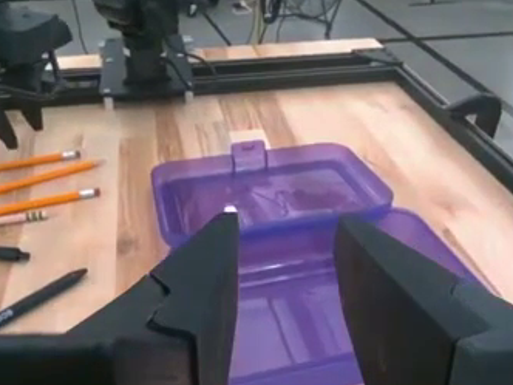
Scanning the gripper right-to-left across the camera view, does it line up with the black pen at (62, 283) after or before crossing where it is now? -> after
A caption banner slides in from one edge of the photo. From which edge, bottom or top, must it come to cover the orange pencil at (11, 209) before the black pen at (62, 283)? -> top
If the orange pencil at (11, 209) were shoved to the left across the picture, would it head toward the middle or the edge? -> the edge
